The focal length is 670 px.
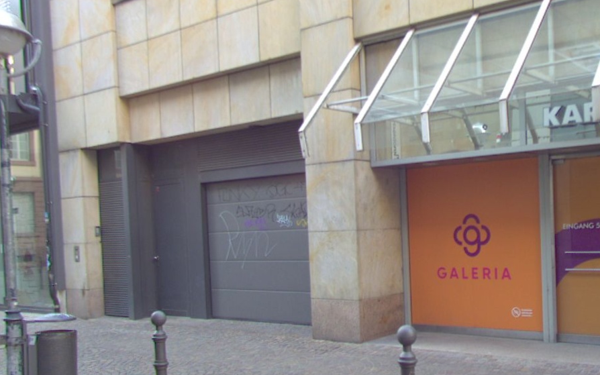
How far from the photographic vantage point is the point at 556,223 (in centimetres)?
775

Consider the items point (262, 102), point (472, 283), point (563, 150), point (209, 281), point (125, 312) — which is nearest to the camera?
point (563, 150)

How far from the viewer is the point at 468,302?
339 inches

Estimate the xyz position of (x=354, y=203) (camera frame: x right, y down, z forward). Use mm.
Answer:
(705, 201, 8657)

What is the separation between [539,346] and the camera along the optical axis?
776cm

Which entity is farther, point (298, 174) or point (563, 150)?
point (298, 174)

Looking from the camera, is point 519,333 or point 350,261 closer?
point 519,333

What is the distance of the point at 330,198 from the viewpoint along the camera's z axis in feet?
29.3

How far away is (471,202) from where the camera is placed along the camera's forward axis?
340 inches

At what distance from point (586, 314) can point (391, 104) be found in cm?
350

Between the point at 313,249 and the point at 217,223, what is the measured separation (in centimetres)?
221

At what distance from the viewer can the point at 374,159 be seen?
885 centimetres

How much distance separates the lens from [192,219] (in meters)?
12.0

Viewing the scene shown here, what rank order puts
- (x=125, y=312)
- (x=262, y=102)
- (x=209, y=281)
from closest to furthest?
(x=262, y=102)
(x=209, y=281)
(x=125, y=312)

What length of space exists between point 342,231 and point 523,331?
2655mm

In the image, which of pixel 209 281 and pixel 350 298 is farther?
pixel 209 281

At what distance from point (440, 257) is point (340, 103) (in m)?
2.53

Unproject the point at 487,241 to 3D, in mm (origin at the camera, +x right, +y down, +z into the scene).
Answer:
(2439, 681, 8475)

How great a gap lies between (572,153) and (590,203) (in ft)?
2.00

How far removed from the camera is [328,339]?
29.2 ft

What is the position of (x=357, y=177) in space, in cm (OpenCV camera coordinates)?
(75, -13, 865)

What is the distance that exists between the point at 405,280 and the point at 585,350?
2.70m

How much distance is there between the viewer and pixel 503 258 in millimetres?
8306
